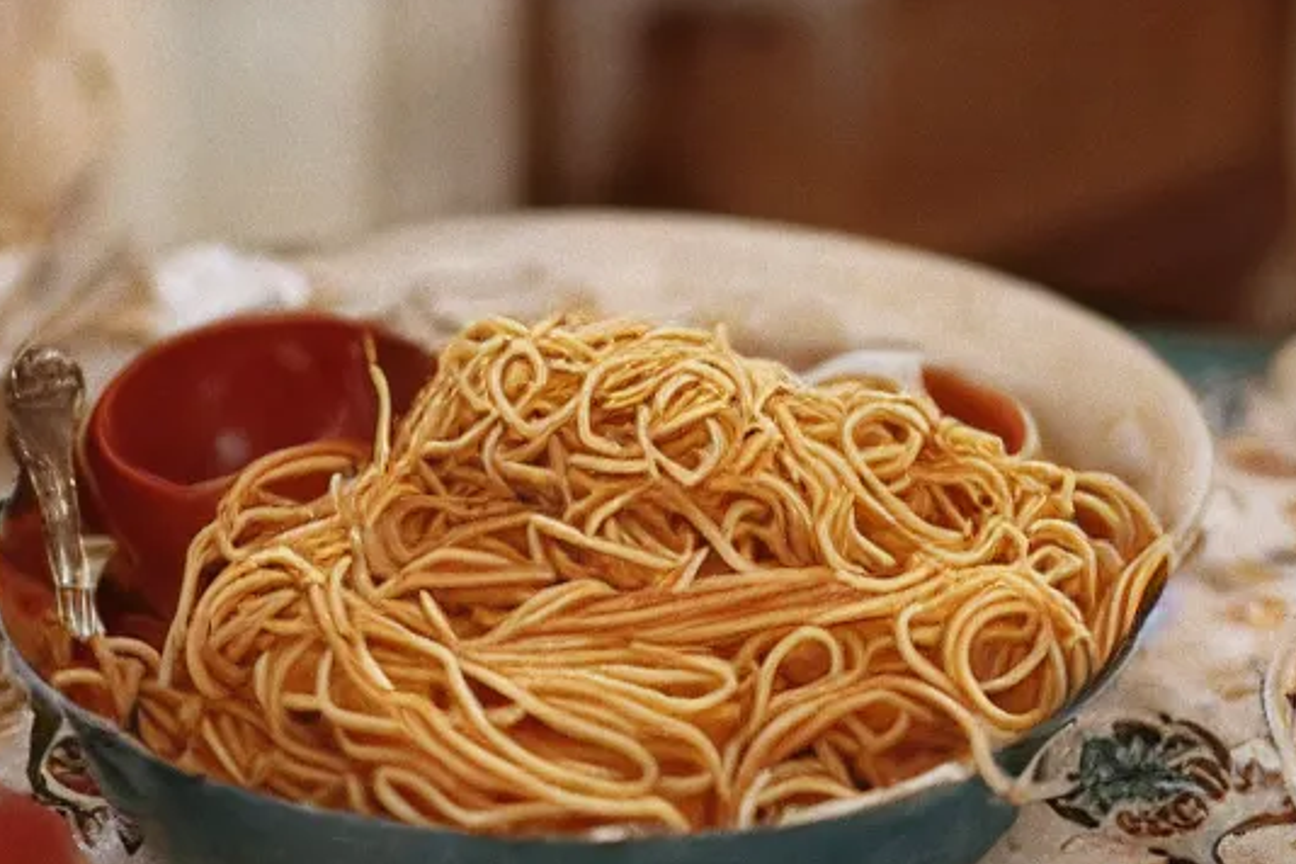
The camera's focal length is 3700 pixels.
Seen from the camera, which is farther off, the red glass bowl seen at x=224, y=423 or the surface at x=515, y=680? red glass bowl seen at x=224, y=423
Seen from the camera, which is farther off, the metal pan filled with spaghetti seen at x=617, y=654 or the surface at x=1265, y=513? surface at x=1265, y=513
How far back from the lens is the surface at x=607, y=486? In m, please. 0.956
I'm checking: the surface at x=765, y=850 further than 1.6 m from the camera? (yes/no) no
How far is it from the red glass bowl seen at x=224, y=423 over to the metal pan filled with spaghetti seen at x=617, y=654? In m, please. 0.221
